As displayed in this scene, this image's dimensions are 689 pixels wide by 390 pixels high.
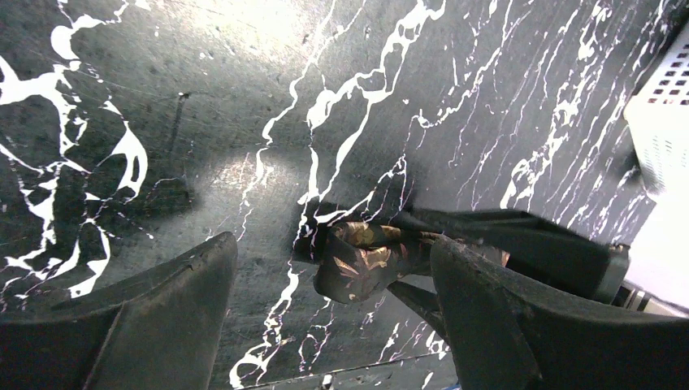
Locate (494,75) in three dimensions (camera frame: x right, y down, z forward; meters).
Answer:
(0.108, -0.085, 0.240)

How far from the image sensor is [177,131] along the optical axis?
0.473ft

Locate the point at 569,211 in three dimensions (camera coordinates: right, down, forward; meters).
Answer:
(0.278, 0.016, 0.418)

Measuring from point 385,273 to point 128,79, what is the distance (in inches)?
6.08

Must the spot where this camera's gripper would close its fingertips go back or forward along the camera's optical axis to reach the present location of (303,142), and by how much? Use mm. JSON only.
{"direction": "forward", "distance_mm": 30}

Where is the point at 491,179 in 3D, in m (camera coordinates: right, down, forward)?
(0.128, -0.016, 0.292)

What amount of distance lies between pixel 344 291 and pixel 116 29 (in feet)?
0.497

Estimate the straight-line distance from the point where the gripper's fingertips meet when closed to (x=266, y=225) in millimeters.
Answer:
53

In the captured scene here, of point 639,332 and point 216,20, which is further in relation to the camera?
point 216,20

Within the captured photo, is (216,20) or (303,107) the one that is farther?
(303,107)

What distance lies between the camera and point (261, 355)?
0.746 feet

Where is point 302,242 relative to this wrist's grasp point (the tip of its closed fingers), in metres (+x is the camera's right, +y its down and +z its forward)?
(-0.018, 0.008, 0.057)

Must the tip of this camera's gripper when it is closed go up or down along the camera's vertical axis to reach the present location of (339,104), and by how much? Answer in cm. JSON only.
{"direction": "up", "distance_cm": 6.6}

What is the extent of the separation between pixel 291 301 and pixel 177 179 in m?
0.109

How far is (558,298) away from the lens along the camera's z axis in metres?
0.079

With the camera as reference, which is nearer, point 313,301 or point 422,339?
point 313,301

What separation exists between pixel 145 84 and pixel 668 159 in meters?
0.518

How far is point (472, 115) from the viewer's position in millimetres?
245

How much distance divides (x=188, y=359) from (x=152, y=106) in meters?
0.094

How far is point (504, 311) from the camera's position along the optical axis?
8.3 centimetres

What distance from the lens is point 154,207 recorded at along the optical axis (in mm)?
152

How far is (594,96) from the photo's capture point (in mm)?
333

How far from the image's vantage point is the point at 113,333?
0.067 m

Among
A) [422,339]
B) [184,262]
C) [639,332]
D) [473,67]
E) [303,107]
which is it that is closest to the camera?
[639,332]

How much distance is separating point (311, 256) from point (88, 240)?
114 millimetres

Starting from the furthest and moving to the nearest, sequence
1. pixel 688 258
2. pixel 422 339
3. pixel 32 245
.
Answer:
pixel 688 258 → pixel 422 339 → pixel 32 245

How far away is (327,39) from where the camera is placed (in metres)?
0.164
